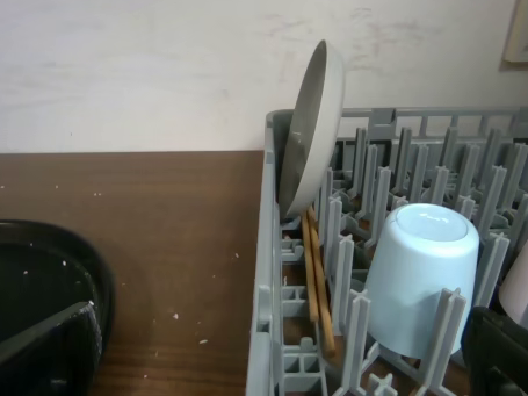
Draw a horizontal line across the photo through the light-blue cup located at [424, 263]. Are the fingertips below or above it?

The fingertips appear below the light-blue cup located at [424, 263] in the photo.

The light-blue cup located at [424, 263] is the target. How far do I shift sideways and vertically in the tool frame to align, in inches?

To line the gripper up with the light-blue cup located at [424, 263] in its own frame, it should move 3.5 inches to the right and 2.5 inches down.

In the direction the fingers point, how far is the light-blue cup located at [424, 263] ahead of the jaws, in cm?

11.2 centimeters more.

